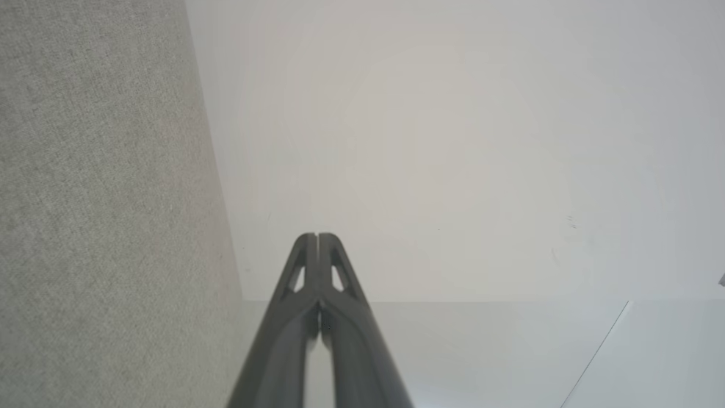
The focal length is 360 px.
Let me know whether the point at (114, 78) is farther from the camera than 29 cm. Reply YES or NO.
NO
